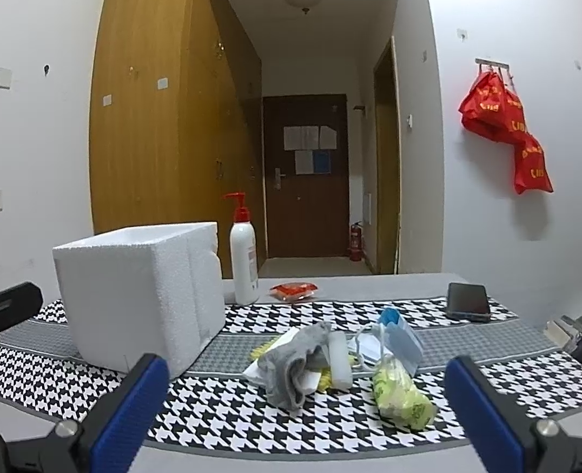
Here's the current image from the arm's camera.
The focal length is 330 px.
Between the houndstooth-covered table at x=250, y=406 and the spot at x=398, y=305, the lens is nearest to the houndstooth-covered table at x=250, y=406.
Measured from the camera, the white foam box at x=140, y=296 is 32.4 cm away.
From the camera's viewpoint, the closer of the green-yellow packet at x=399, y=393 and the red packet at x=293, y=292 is the green-yellow packet.
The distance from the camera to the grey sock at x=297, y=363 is 28.7 cm.
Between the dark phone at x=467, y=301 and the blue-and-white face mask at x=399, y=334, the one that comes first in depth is the blue-and-white face mask.
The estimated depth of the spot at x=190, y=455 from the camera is 22.7 cm.
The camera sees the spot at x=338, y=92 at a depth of 382.6 cm.
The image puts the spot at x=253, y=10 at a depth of 248.6 cm.
